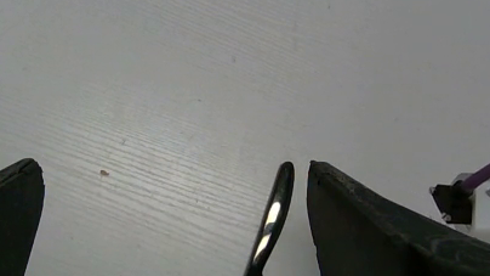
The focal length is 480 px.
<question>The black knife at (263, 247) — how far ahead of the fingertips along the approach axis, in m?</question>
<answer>About 0.081 metres.</answer>
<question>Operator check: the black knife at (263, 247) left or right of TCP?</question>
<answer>Right.</answer>
